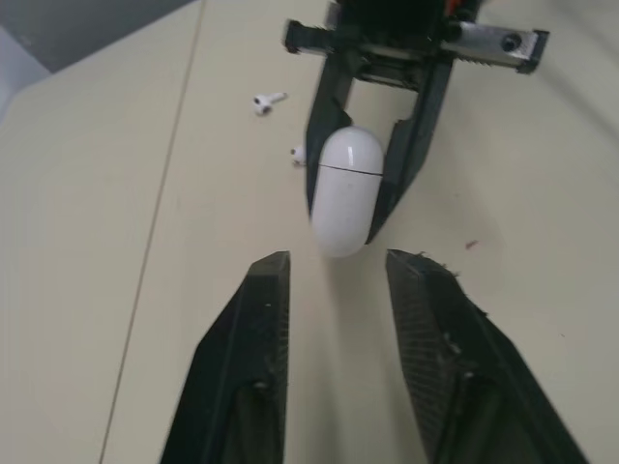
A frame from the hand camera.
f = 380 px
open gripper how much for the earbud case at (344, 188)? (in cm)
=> The estimated width of the earbud case at (344, 188) is 2.1 centimetres.
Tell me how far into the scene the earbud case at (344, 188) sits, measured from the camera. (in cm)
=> The estimated depth of the earbud case at (344, 188) from the camera is 12.7 centimetres.
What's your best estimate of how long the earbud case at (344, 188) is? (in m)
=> Lengthwise, the earbud case at (344, 188) comes in at around 0.046 metres.
